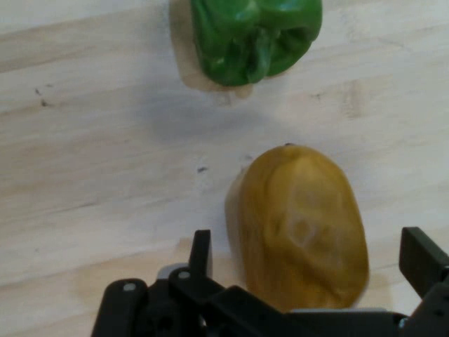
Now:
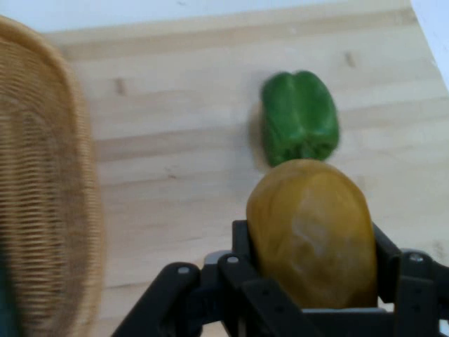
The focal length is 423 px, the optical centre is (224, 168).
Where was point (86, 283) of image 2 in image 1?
out of view
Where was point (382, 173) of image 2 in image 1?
[386, 76]
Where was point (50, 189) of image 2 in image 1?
out of view
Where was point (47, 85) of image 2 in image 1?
out of view
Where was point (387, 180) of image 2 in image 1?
[395, 87]
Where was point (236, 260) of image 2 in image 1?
on the gripper
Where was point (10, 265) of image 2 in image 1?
out of view
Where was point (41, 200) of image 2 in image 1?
out of view
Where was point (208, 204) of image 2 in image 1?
[109, 146]
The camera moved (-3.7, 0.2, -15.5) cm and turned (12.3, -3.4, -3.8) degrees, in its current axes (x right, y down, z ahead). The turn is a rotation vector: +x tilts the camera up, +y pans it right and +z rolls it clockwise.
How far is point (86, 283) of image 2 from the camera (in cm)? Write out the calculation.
Match in image 1: out of view, so can't triangulate
Depth ≈ 31.1 cm
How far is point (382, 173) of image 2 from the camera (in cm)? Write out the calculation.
Match in image 1: (386, 76)
Lens distortion: small
Without the rotation = (386, 76) rotated by (-12.3, 3.4, 3.8) degrees = (415, 179)
Disparity in x = 415 - 382 = 33 px
Pixels from centre = 415 - 224 = 191 px
Depth = (focal length · move right - pixels from centre · move ahead) / disparity = (423 · (-3.7) - 191 · (-15.5)) / 33 = (-1565.1 - (-2960.5)) / 33 = 1395.4 / 33 = 42.3 cm
